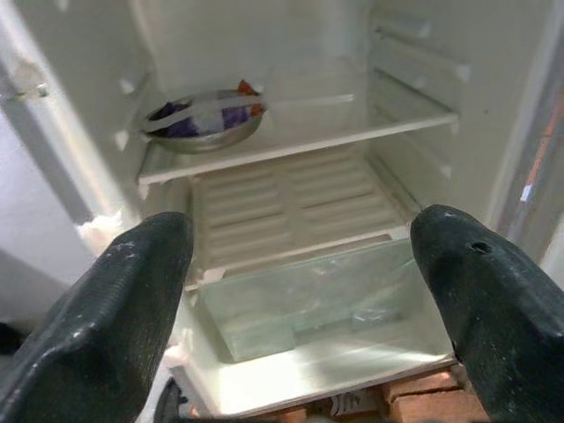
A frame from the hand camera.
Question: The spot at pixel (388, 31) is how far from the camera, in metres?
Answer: about 0.546 metres

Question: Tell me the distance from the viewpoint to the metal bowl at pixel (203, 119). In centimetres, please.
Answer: about 43.6 centimetres

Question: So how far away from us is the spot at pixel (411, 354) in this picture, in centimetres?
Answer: about 62.7 centimetres

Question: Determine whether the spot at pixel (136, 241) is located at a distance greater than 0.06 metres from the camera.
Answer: yes

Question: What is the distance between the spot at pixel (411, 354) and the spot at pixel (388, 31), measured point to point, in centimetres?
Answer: about 53.4 centimetres

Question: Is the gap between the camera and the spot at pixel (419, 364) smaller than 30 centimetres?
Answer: no

